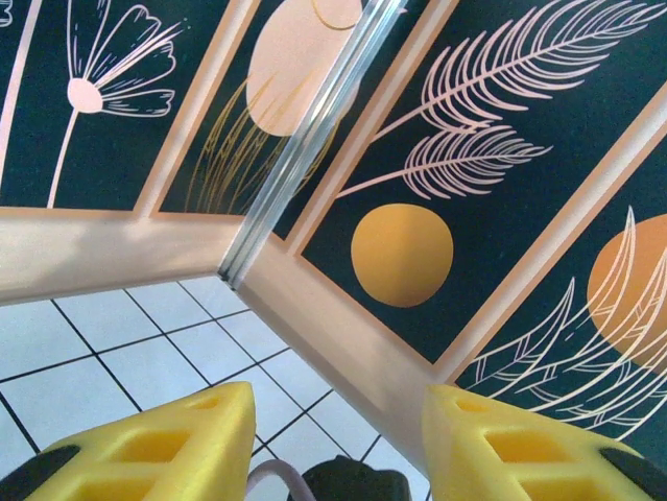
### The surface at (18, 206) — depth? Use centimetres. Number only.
42.7

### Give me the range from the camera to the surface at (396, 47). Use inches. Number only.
26.9

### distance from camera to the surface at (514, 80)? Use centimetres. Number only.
61.2

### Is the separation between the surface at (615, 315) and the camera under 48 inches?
yes

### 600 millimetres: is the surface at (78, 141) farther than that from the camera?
no

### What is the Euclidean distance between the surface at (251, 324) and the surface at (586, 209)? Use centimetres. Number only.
54.3

